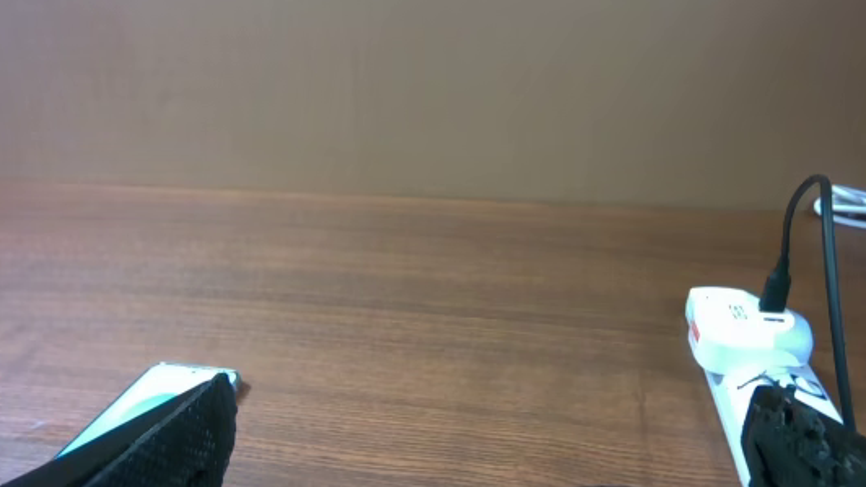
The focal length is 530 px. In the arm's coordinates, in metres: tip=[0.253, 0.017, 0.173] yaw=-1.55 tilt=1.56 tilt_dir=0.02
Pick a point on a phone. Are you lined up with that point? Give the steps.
Phone: pixel (168, 380)
Spot straight below the gripper: below the picture
Error right in the picture ≈ -0.218 m
Error up in the picture ≈ 0.198 m
Picture right, in the arm's axes = (cos(yaw), sin(yaw)) = (cos(-1.55), sin(-1.55)) = (0.021, -1.000)
Picture up, in the arm's axes = (-sin(yaw), cos(yaw)) = (1.000, 0.021)
Move = error right × picture right + error up × picture up = -0.218 × (0.021, -1.000) + 0.198 × (1.000, 0.021) = (0.193, 0.222) m
New position = tip + move = (0.253, 0.017) + (0.193, 0.222) = (0.446, 0.239) m
Distance to move = √(0.193² + 0.222²) = 0.294 m
Lined up (within 0.02 m)? 0.294 ≥ 0.02, so no
